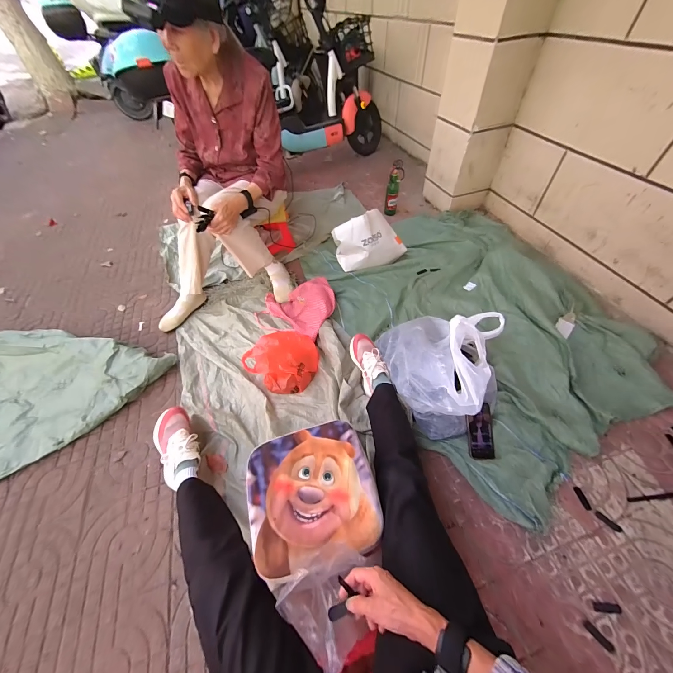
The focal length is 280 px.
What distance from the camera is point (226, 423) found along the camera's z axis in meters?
0.93

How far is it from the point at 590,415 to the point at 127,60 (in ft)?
8.36

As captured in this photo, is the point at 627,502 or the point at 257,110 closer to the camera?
the point at 627,502

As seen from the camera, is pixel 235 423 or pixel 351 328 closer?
pixel 235 423

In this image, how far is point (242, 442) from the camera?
2.991 feet

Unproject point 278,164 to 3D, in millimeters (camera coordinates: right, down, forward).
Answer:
(-229, -676, 1119)

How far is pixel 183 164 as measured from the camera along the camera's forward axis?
46.35 inches

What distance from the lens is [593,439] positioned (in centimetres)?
84.4

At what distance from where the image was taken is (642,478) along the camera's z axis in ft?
2.72

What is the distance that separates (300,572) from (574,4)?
1.97 meters

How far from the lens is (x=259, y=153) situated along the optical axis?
110.4 cm

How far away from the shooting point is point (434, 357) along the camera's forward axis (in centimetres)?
79.2

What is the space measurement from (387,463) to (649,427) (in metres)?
0.90

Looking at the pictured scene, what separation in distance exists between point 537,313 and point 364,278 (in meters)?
0.73

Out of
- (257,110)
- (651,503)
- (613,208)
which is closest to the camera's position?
(651,503)

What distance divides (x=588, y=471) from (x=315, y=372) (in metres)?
0.88

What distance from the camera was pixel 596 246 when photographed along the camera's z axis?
1.22 m

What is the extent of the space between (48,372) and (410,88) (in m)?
2.87

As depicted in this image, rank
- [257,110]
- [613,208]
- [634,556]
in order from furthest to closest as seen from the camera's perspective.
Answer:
[613,208] → [257,110] → [634,556]

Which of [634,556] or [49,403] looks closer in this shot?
[634,556]

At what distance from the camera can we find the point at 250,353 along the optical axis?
39.04 inches

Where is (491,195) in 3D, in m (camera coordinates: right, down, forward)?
(0.890, -0.810, 1.628)

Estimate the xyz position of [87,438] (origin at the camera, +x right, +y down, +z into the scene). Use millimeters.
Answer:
(-859, 353, 979)
